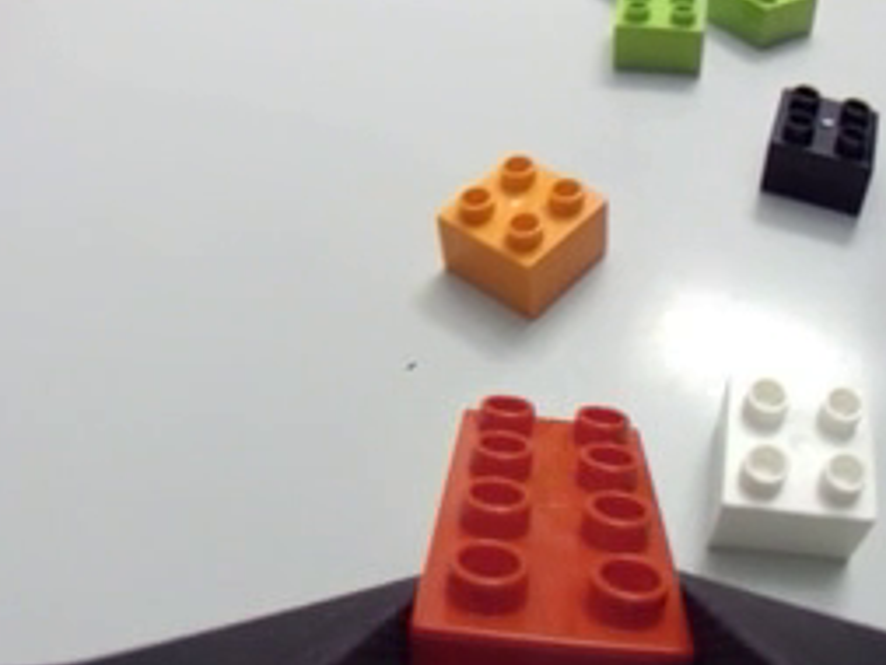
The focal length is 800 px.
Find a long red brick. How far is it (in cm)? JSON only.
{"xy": [555, 537], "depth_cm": 10.6}
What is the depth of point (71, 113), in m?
0.28
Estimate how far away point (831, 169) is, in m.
0.21
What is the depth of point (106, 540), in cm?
16.5
